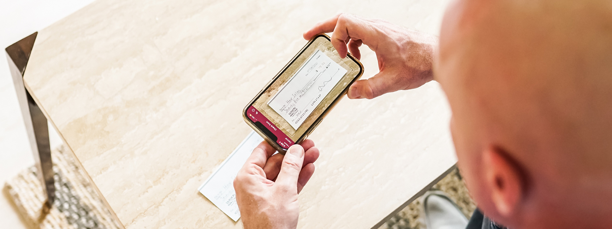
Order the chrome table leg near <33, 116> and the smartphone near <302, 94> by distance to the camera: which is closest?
The smartphone.

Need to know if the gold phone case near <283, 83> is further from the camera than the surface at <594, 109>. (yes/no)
Yes.

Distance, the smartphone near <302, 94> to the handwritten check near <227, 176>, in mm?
146 mm.

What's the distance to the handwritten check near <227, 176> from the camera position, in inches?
22.5 in.

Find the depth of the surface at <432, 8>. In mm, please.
674 mm.

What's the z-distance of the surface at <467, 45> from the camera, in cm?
27.2 cm.

